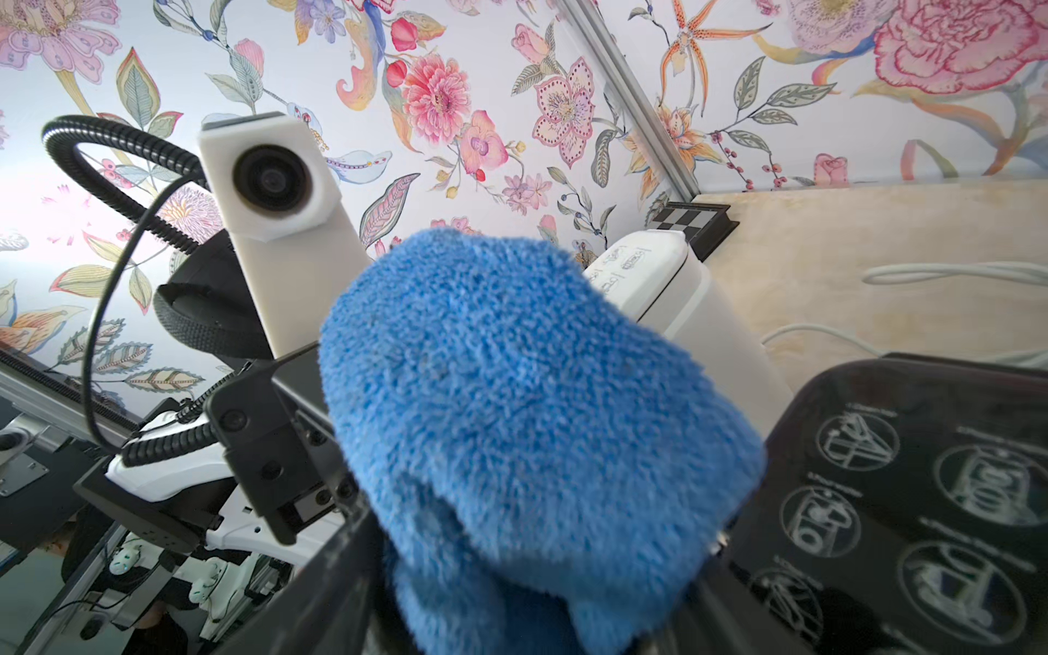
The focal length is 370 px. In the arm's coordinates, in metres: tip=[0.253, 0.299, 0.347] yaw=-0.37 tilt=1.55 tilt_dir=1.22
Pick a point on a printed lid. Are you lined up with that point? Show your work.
Printed lid: pixel (936, 482)
Where the gripper would land if it went straight down: below the image
Gap right in the image ≈ 0.097 m
Gap up in the image ≈ 0.019 m
Image right, in the arm's axes = (cos(yaw), sin(yaw)) = (cos(-0.37), sin(-0.37)) = (0.932, -0.362)
Image up, in the arm's axes = (-sin(yaw), cos(yaw)) = (0.362, 0.932)
Move = gap right × image right + gap up × image up = 0.097 × (0.932, -0.362) + 0.019 × (0.362, 0.932) = (0.097, -0.017) m
Goal = tip + move = (0.253, 0.299) + (0.097, -0.017) = (0.350, 0.282) m
Distance to move = √(0.097² + (-0.017)²) = 0.098 m
Lined up (within 0.02 m)? 0.098 ≥ 0.02, so no
